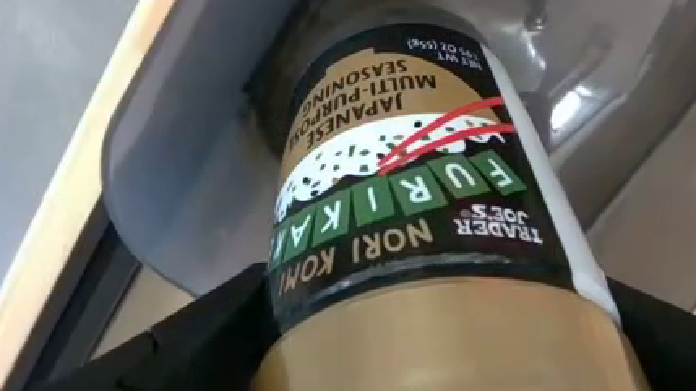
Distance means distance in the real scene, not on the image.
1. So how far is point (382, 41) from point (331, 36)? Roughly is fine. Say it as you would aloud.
twenty-one millimetres
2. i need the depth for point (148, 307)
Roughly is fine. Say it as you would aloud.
two hundred four millimetres
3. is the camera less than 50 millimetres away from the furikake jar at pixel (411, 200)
no
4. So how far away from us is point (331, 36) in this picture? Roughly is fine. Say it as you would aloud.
one hundred twenty-eight millimetres
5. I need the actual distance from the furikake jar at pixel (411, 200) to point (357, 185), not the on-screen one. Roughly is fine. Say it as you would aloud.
ten millimetres
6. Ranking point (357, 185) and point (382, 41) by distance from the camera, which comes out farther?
point (382, 41)
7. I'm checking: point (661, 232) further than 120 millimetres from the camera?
yes
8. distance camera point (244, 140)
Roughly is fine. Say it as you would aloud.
one hundred eighty-four millimetres
